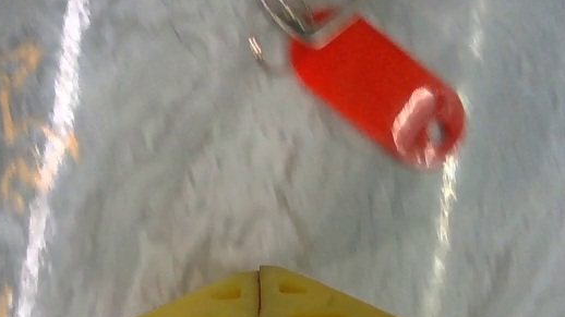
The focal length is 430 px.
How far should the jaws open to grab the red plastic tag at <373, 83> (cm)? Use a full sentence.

A gripper closing on the red plastic tag at <373, 83> needs an opening of about 2.1 centimeters.

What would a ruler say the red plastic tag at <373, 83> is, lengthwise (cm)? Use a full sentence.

Along its longest axis, the red plastic tag at <373, 83> measures 4.0 centimeters.

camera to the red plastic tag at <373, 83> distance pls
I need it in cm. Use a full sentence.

Relative to the camera, the red plastic tag at <373, 83> sits at a depth of 10.0 centimeters.

